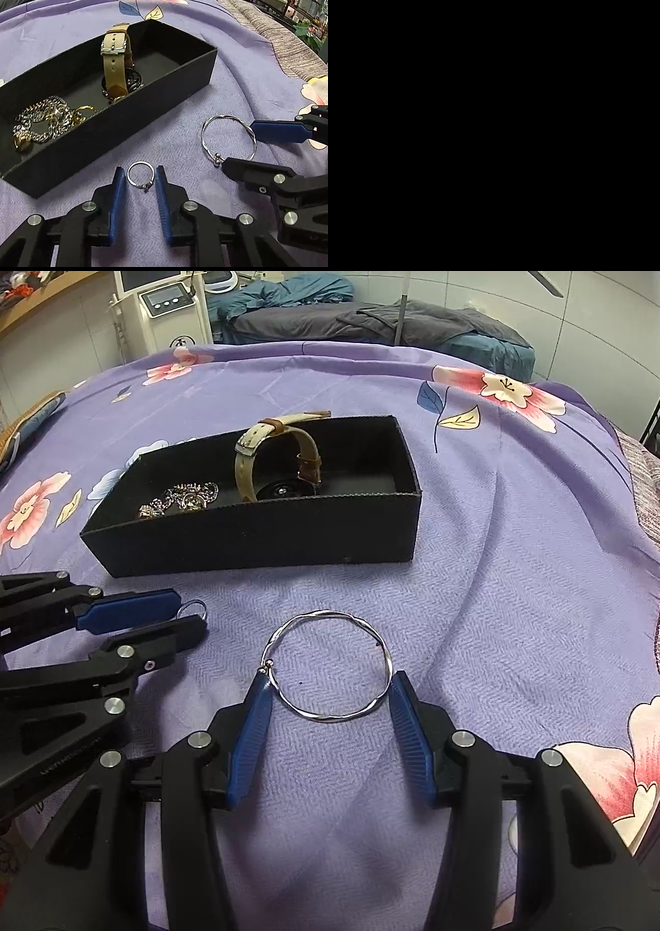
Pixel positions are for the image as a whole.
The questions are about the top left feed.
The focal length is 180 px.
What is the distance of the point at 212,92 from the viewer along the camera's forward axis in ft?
0.579

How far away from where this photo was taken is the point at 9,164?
8.7 cm

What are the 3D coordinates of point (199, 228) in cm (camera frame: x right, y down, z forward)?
(1.6, 3.9, 6.8)

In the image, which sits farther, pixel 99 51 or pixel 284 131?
pixel 99 51

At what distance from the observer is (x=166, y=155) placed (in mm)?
135

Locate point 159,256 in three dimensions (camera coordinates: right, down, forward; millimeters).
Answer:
(0, 75, 95)

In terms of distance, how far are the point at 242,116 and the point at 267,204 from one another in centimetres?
8.3

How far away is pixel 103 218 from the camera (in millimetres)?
73

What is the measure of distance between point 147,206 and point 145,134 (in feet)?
0.186

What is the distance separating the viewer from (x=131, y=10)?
0.912 feet

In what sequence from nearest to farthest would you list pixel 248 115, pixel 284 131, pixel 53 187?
1. pixel 53 187
2. pixel 284 131
3. pixel 248 115

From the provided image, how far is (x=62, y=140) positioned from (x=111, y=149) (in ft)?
0.153

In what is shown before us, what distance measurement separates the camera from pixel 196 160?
0.134m

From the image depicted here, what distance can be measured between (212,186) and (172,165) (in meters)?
0.033

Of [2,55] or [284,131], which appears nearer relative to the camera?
[284,131]

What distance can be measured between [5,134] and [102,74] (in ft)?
0.381

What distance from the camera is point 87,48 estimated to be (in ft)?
0.495

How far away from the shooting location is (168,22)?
0.843 feet

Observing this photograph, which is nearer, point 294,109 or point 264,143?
point 264,143

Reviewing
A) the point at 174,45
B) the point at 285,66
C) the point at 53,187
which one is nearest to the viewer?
the point at 53,187

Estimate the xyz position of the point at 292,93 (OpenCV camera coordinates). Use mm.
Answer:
(169, -48, 190)

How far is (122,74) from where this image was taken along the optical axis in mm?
134

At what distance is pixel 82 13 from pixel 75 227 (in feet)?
1.204
